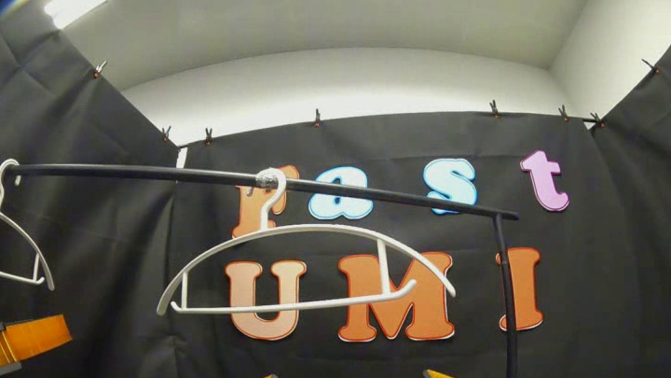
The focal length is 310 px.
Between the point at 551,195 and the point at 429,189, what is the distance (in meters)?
0.488

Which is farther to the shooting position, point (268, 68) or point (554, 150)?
point (268, 68)

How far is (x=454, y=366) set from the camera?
66.4 centimetres

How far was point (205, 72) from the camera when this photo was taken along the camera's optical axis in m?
2.365

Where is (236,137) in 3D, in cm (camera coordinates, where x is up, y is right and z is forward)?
(30.8, -49.9, 144.7)

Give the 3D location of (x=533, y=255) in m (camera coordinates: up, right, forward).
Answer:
(-0.223, 0.667, 0.822)

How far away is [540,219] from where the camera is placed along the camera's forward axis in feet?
2.898

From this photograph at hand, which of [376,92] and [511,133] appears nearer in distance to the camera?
[511,133]

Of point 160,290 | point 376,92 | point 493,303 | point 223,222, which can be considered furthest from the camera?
point 376,92

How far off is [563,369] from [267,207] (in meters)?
1.023

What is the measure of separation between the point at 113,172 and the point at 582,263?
127.9cm

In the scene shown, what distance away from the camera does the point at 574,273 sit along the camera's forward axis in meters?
0.737

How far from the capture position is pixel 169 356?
2.742ft

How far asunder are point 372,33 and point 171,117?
178.4 cm

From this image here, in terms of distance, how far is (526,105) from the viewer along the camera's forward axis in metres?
1.912

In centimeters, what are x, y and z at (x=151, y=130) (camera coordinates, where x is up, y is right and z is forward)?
(36.1, -88.0, 123.1)

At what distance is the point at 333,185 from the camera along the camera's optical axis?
0.427 m

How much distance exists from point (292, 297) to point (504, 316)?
0.695 metres

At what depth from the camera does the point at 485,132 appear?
3.793 feet

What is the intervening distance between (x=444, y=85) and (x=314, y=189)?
2.019 meters

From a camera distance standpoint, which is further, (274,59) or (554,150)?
(274,59)

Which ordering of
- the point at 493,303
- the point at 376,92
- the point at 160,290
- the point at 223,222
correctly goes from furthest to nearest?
1. the point at 376,92
2. the point at 223,222
3. the point at 160,290
4. the point at 493,303

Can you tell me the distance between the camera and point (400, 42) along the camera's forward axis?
7.485ft
